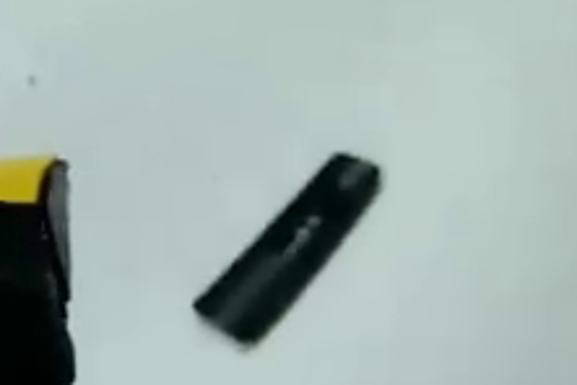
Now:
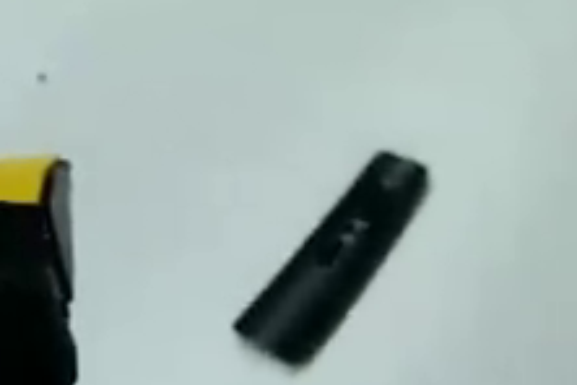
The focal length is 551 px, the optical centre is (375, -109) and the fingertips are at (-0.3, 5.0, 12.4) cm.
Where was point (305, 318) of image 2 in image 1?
[261, 302]
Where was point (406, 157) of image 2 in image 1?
[362, 158]
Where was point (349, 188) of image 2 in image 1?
[306, 186]
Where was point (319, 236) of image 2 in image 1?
[275, 229]
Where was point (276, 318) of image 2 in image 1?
[235, 301]
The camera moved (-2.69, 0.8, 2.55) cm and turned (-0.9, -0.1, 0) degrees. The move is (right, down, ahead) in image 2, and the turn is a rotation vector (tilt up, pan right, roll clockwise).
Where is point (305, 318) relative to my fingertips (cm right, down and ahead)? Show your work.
Match in image 1: (261, 302)
Lens distortion: too large to triangulate
Estimated depth ≈ 20.5 cm
Right of the camera ≈ -3.4 cm
Down from the camera ≈ 20.5 cm
Offset = (right, down, depth) − fingertips = (-3.4, 20.5, 20.5) − (-0.3, 5.0, 12.4) = (-3.1, 15.5, 8.1) cm
Would the fingertips close on that exact spot? no
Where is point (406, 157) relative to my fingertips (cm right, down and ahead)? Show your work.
Match in image 1: (362, 158)
Lens distortion: too large to triangulate
Estimated depth ≈ 31.2 cm
Right of the camera ≈ 1.9 cm
Down from the camera ≈ 16.4 cm
Offset = (right, down, depth) − fingertips = (1.9, 16.4, 31.2) − (-0.3, 5.0, 12.4) = (2.2, 11.4, 18.8) cm
Would the fingertips close on that exact spot? no
